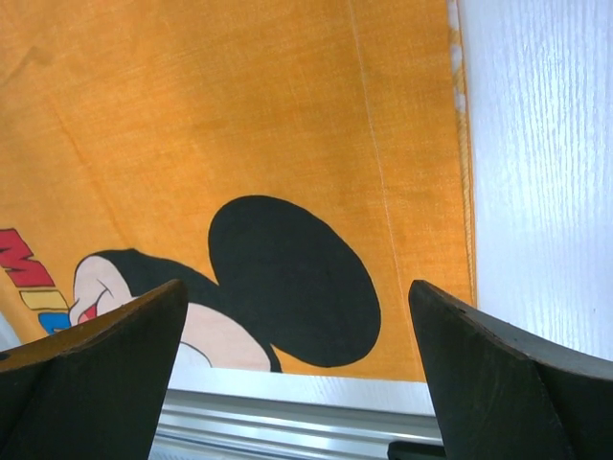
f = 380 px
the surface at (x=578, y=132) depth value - 18.9 cm
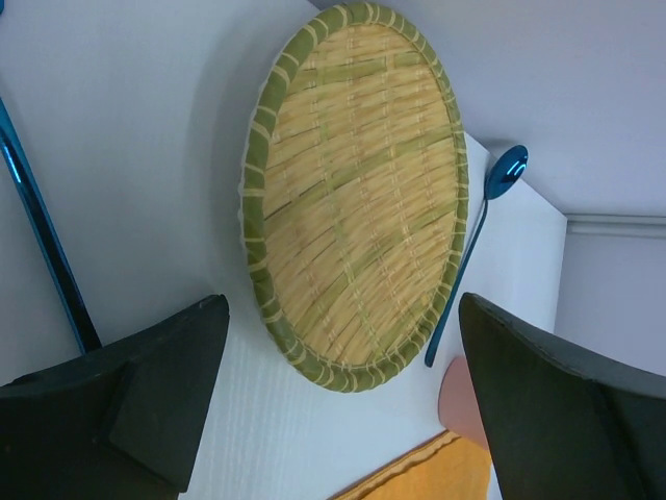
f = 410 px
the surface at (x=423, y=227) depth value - 24.3 cm
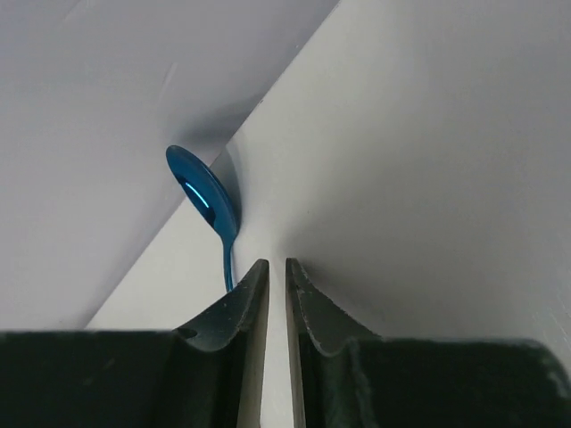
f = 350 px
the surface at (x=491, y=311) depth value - 9.3 cm
